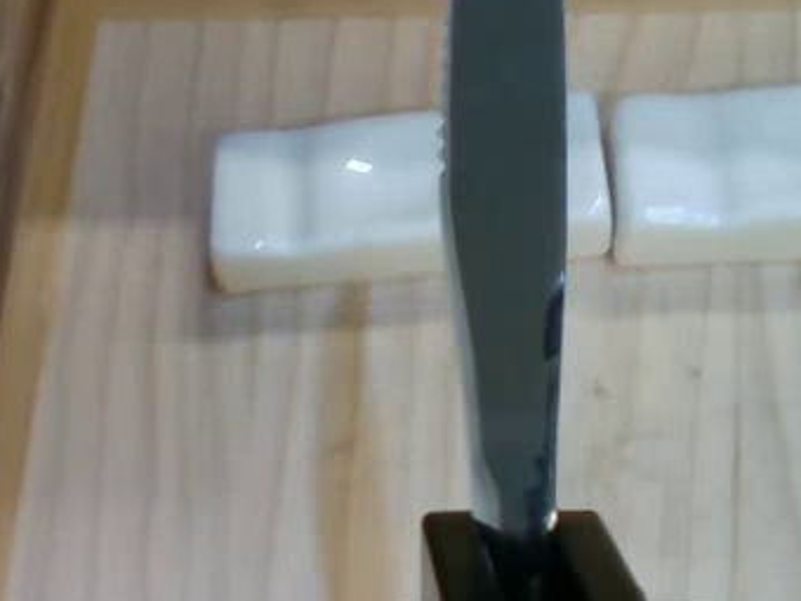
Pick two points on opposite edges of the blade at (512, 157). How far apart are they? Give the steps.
True span: about 1.2 cm
Edges: (446, 157), (564, 157)
Apparent span = 564 - 446 = 118 px
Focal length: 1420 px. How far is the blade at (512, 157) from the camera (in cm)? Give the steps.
Depth = focal length * true span / apparent span = 1420 * 1.2 / 118 = 14.4 cm
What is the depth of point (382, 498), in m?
0.370
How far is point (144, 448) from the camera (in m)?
0.386
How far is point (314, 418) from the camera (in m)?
0.380
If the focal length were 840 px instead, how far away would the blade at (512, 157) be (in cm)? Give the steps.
Depth = focal length * true span / apparent span = 840 * 1.2 / 118 = 8.5 cm
